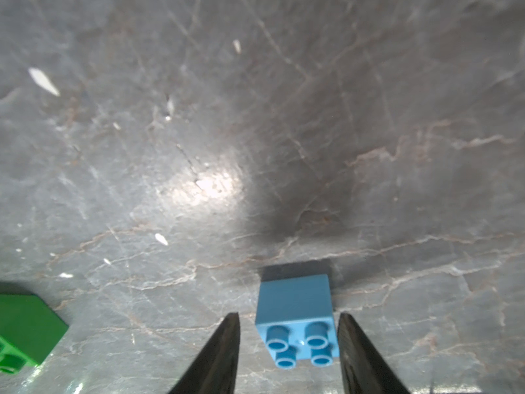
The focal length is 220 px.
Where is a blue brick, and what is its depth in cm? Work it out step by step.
Position in the image: (293, 316)
Endpoints: (257, 329), (333, 318)
Apparent size = √((333 − 257)² + (329 − 318)²) = 77 px
Actual size ≈ 3.2 cm
Depth = focal length × actual size / apparent size = 220 × 3.2 / 77 = 9.1 cm
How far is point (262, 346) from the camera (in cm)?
14.2
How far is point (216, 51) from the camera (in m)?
0.056
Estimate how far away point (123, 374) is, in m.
0.171
